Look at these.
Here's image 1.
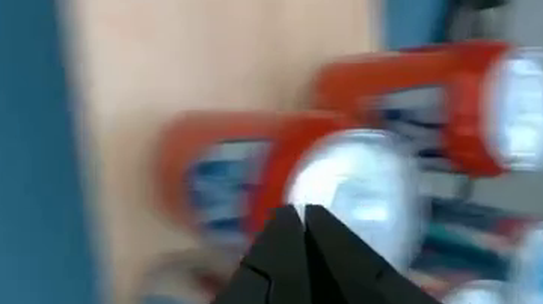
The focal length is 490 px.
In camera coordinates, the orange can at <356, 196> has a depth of 174 mm.
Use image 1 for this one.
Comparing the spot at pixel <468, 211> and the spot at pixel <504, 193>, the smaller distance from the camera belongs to the spot at pixel <468, 211>.
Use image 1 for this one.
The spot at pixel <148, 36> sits 240 mm from the camera.
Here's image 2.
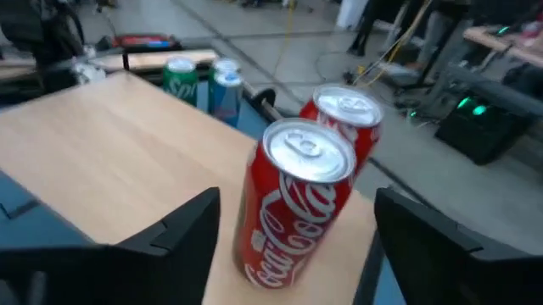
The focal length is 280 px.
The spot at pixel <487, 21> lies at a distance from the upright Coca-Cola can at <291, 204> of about 3328 mm.
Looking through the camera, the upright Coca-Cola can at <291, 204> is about 142 mm away.
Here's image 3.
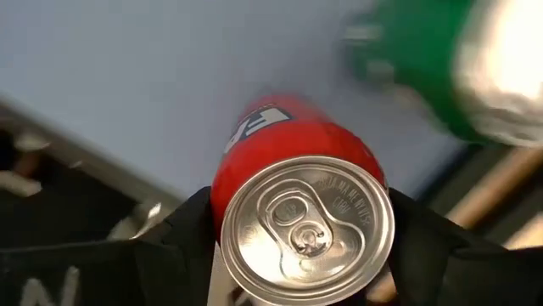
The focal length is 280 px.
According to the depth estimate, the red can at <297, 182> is 79 mm from the camera.
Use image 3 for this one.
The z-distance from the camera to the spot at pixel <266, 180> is 77 mm.
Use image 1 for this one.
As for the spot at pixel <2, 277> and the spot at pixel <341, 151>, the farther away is the spot at pixel <2, 277>.
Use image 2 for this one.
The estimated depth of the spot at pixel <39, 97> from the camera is 542 mm.
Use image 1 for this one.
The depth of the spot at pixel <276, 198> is 173 mm.
